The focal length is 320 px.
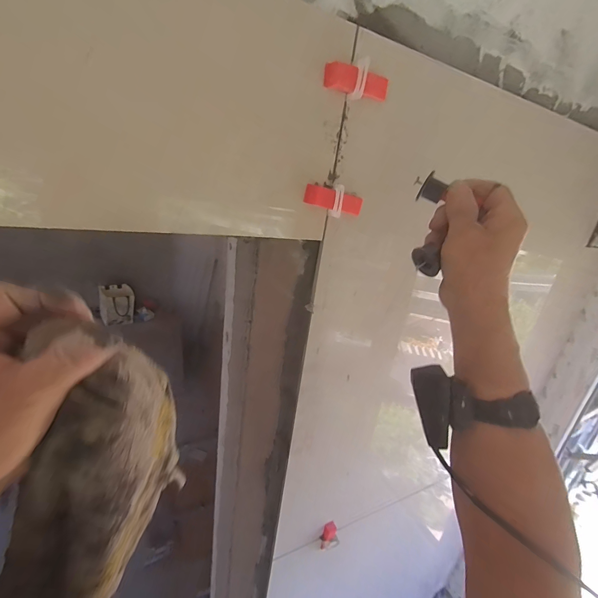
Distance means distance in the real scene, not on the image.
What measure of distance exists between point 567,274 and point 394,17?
766mm

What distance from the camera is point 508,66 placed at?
1.392 feet

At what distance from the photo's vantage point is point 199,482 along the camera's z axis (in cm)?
201.0

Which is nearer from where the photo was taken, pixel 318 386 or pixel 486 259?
pixel 486 259

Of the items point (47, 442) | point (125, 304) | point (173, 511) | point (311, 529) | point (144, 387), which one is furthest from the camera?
point (125, 304)

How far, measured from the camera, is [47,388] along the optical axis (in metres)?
0.18

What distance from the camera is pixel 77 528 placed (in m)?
0.22

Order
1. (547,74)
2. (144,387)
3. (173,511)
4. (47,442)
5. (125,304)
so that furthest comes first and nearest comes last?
(125,304) → (173,511) → (547,74) → (144,387) → (47,442)

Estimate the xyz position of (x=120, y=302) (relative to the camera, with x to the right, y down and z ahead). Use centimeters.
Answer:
(-134.4, 2.5, 238.3)

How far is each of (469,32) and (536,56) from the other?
13.6 centimetres

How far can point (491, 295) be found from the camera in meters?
0.27

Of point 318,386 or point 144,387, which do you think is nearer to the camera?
point 144,387

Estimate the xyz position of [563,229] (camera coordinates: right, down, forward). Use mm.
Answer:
(586, -153, 698)

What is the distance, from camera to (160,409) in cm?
25.3

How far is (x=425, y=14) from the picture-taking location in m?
0.35

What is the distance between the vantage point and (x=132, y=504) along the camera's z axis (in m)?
0.23

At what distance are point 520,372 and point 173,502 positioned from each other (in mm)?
2251

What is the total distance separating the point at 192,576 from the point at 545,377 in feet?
6.69

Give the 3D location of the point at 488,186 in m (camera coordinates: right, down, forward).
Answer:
(0.177, -0.105, 0.294)

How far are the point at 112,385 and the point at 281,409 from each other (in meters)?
0.32

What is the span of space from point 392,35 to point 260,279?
0.36 m

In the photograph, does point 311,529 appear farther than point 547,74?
Yes

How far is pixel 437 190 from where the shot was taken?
1.042 ft
